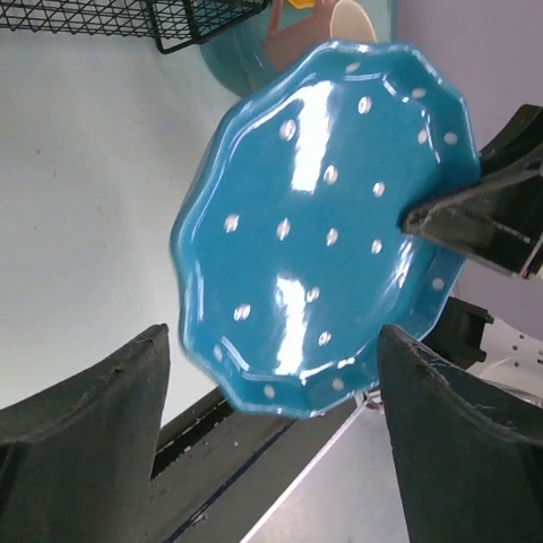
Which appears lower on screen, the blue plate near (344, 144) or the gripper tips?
The gripper tips
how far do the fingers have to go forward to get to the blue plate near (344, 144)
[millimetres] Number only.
123
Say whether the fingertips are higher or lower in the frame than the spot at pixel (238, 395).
Higher
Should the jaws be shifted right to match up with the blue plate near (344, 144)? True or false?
True
